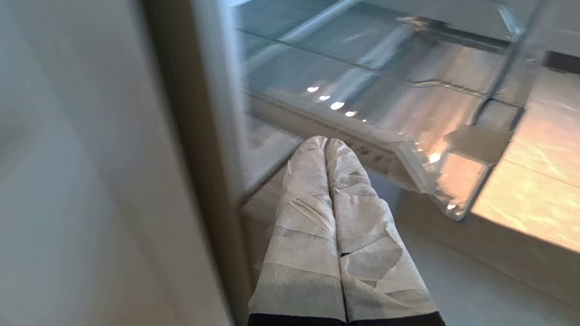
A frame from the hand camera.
I'm checking: pixel (567, 253) further than 90 centimetres from the camera? Format: JSON
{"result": true}
Estimate how far pixel (105, 212) lies from pixel (156, 123) in the physical scene. Use centimetres. Roughly is fine. Format: JSON
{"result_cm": 8}
Who's closer to the camera, pixel (105, 212) or pixel (59, 164)? Format: JSON
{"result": "pixel (59, 164)"}
What depth does the camera see pixel (145, 60) at, in centimetres? Roughly is fine. Format: JSON
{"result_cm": 28}
Pixel (37, 285) closer than 50 centimetres to the lens? Format: JSON
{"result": true}
what depth is pixel (71, 227) at
Use centimetres. Roughly is fine. Format: JSON
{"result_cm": 28}
Distance between pixel (567, 253) and pixel (59, 164) please
Use centimetres. Roughly is fine. Format: JSON
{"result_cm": 161}
